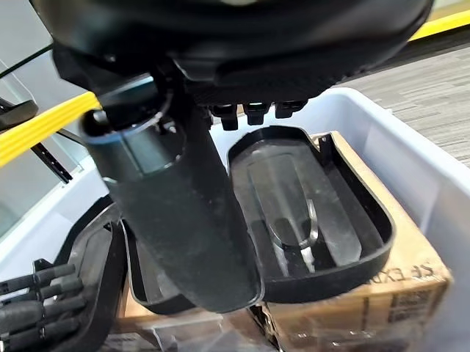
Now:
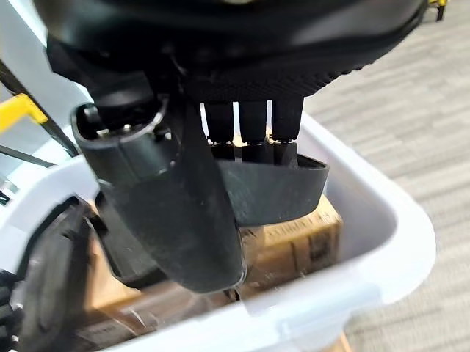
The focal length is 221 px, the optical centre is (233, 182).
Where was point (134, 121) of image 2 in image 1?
on the gripper
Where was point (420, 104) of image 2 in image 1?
out of view
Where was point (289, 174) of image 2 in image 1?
moved
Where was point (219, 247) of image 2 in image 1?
on the gripper
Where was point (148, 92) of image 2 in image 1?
on the gripper
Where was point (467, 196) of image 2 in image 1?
out of view
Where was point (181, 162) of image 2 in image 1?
on the gripper
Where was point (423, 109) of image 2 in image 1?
out of view
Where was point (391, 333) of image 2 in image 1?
out of view
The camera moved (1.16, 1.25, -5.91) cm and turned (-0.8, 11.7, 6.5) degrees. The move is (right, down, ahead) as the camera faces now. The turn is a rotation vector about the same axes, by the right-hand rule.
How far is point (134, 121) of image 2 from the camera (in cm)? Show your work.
Same point in image 1: it moves with the camera, so can't triangulate
Estimated depth ≈ 5.6 cm
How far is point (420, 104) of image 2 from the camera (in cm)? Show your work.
Same point in image 1: out of view, so can't triangulate
Estimated depth ≈ 109.3 cm
